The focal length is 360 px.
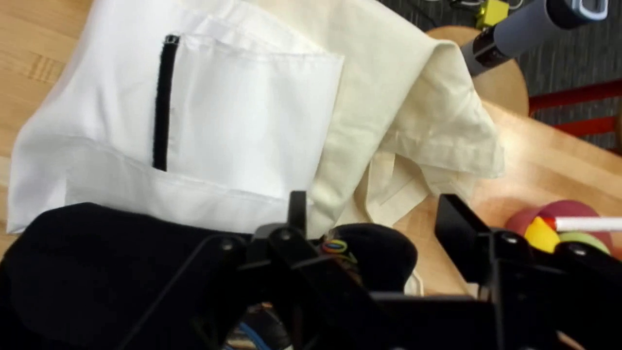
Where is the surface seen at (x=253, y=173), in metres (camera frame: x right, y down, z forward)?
(-0.044, -0.001, 0.271)

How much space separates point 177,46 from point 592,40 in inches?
78.55

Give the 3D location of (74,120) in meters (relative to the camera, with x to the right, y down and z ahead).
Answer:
(-0.187, -0.043, 0.281)

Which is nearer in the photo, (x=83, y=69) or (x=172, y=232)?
(x=172, y=232)

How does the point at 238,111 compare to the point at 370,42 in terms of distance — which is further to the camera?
the point at 370,42

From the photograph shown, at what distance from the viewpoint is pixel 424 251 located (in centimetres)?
41.3

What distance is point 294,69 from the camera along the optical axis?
0.907 ft

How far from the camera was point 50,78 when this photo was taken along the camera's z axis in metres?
0.344

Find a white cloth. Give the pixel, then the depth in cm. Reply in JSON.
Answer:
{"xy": [252, 116], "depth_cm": 26.8}

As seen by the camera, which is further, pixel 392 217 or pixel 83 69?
pixel 392 217

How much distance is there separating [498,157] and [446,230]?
0.708ft

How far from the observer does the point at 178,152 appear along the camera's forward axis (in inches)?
9.76

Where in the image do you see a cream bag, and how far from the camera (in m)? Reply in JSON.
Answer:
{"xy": [369, 87], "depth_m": 0.291}

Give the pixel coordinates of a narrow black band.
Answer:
[164, 104]

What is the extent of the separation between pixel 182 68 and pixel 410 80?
6.75 inches

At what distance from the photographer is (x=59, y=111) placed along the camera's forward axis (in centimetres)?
28.4

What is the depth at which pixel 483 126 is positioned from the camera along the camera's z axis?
1.052ft

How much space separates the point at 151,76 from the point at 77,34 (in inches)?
4.69

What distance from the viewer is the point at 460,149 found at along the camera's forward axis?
335 millimetres

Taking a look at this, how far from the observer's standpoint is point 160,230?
10.18 inches
